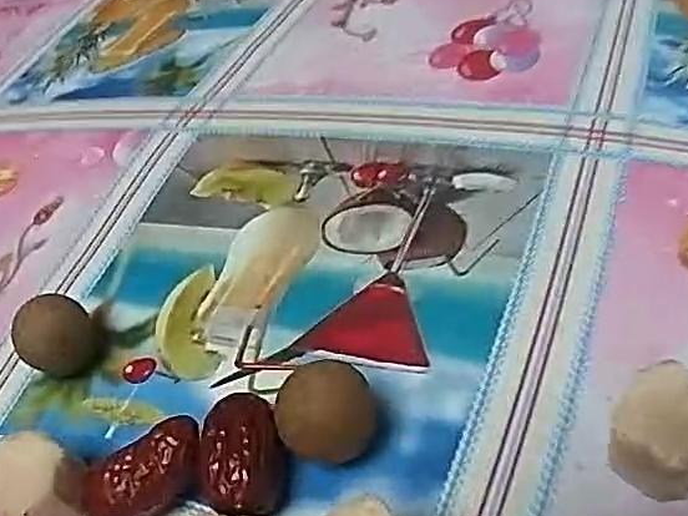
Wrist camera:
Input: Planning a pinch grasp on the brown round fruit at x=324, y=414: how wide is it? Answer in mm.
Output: 21 mm
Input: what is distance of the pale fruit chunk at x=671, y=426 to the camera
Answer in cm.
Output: 14.2 cm
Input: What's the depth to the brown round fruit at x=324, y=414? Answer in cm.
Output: 15.4 cm
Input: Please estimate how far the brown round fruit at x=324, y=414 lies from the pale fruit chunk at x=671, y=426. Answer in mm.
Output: 69 mm
